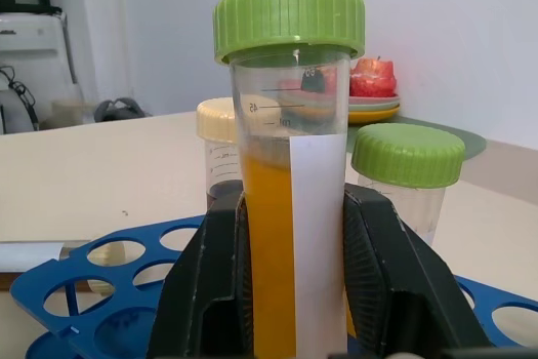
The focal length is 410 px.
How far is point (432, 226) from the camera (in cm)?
12.2
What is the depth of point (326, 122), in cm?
8.3
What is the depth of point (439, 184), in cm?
10.7
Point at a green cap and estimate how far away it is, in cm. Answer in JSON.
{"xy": [292, 11], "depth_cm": 7.3}
